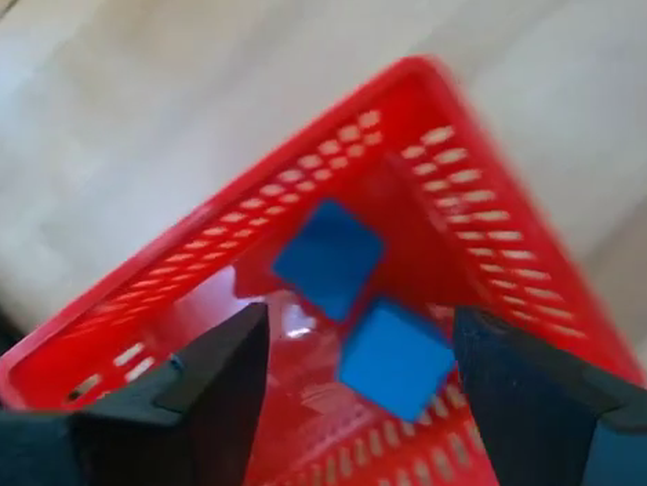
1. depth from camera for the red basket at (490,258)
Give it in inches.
Close to 6.0 in.
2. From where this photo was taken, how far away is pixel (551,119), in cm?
16.9 cm or so.
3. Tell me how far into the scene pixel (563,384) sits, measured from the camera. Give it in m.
It's roughly 0.067 m from the lens.
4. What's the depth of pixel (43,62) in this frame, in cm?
I'd estimate 17.8 cm.
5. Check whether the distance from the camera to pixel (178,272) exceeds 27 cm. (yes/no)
no
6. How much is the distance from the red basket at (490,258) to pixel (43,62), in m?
Somewhere around 0.187 m.
